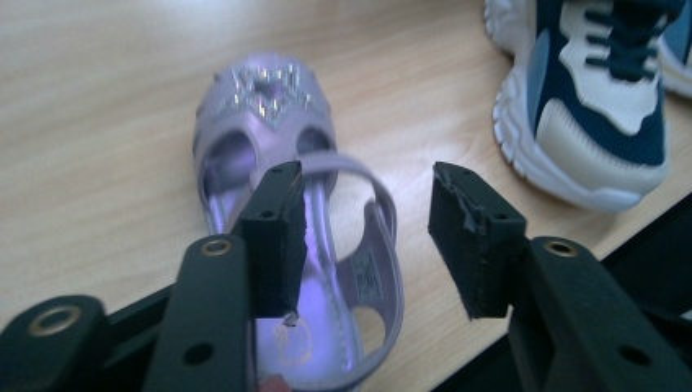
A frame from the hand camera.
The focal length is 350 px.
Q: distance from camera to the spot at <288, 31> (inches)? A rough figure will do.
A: Approx. 10 inches.
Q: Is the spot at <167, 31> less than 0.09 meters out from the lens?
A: No.
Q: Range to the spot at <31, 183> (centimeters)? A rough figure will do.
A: Approx. 17 centimeters.
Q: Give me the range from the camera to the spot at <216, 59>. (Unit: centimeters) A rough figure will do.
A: Approx. 22 centimeters.
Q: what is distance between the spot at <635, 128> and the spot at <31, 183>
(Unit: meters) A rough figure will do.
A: Approx. 0.31 meters.
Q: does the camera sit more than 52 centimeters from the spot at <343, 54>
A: No.
